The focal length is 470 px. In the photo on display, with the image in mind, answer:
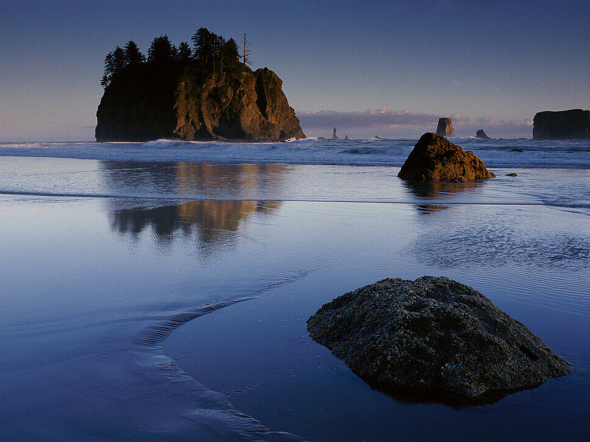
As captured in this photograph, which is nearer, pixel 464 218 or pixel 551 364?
pixel 551 364

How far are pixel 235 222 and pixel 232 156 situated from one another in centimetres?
1868

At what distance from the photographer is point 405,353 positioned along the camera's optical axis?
7.17 feet

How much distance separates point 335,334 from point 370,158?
21169 mm

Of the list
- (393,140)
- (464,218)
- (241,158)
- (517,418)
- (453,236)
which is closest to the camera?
(517,418)

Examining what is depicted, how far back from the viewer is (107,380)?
214cm

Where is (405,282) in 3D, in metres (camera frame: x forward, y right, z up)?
(2.82, 0.66, -0.37)

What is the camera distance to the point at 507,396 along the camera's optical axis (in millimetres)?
2073

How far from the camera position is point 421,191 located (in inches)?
391

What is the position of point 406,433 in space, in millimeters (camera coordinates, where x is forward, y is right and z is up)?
(1807, 428, -814)

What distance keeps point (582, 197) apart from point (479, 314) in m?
7.85

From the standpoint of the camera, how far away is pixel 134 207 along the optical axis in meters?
7.21

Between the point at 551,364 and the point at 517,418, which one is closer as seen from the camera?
the point at 517,418

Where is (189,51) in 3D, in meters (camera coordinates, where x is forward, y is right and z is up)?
(64.26, -14.49, 23.28)

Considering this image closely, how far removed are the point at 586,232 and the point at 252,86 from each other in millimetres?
64185

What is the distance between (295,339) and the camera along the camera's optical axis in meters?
2.58

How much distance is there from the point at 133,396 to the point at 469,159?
1268cm

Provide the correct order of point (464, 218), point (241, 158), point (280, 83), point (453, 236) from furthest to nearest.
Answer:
1. point (280, 83)
2. point (241, 158)
3. point (464, 218)
4. point (453, 236)

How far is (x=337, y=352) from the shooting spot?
7.91ft

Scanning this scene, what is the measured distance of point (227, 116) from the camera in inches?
2452

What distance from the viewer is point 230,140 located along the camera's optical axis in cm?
6168

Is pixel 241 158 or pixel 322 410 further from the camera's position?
pixel 241 158

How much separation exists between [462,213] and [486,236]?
5.75 ft
